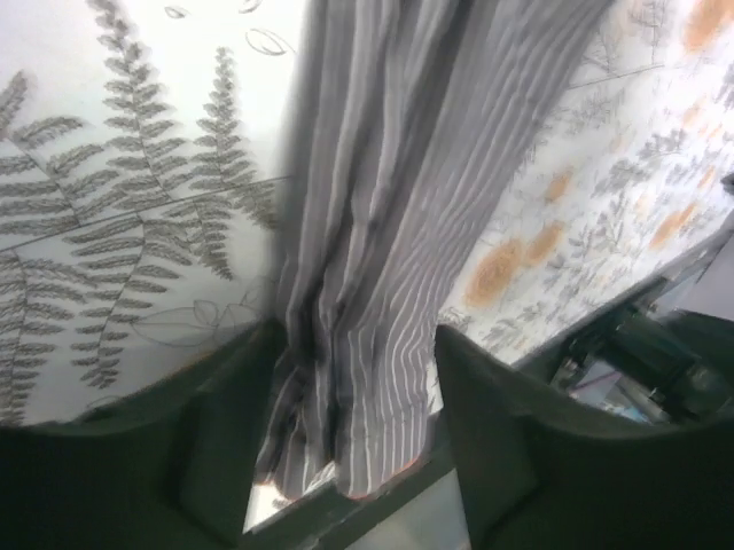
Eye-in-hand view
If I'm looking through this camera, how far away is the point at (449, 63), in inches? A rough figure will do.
Roughly 5 inches from the viewpoint.
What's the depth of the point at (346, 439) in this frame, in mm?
About 162 millimeters from the camera.
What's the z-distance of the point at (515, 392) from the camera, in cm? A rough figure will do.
It's about 9 centimeters away.
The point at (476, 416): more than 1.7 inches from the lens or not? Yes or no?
Yes
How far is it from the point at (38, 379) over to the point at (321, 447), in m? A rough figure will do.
Best guess: 0.09 meters.
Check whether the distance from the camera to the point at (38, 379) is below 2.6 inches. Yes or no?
No
